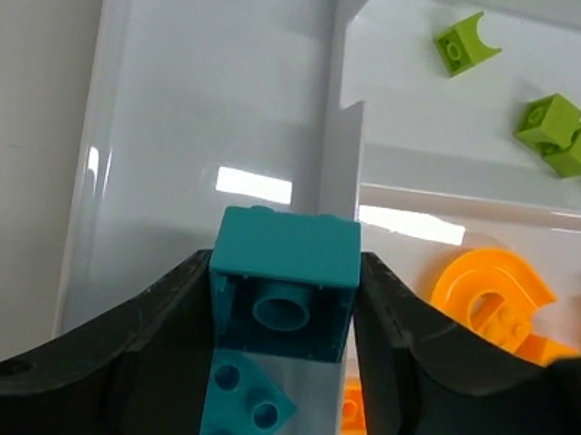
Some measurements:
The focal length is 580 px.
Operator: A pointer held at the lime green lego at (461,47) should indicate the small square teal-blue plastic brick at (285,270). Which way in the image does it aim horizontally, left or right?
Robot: Left.
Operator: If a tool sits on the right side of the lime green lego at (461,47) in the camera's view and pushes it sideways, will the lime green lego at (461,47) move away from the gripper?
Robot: No.
